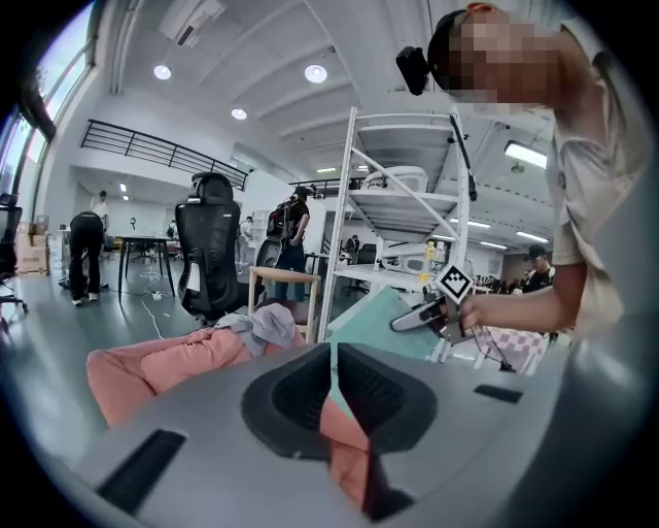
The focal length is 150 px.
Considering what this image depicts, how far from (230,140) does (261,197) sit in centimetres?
285.0

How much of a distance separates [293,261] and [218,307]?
4.236 feet

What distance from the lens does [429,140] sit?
0.695 m

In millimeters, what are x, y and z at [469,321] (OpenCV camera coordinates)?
(276, 115, 240)

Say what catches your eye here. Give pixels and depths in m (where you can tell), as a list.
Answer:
- book [366,320]: 0.316 m
- seat [174,361]

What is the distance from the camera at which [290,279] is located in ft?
2.404

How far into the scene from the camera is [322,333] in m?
0.825

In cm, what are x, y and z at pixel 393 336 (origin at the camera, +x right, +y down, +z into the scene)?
(13.2, 15.3, 29.6)

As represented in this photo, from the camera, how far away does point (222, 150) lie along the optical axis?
14.273 feet

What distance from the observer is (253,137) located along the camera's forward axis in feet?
15.850

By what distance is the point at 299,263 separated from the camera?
207.4 cm

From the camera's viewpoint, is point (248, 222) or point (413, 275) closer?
point (413, 275)

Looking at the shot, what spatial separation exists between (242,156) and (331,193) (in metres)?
4.094

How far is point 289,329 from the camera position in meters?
0.545

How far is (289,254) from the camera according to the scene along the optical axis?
1972mm

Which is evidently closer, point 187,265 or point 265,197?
point 187,265

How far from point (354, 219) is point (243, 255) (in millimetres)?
4025

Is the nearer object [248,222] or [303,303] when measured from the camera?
[303,303]
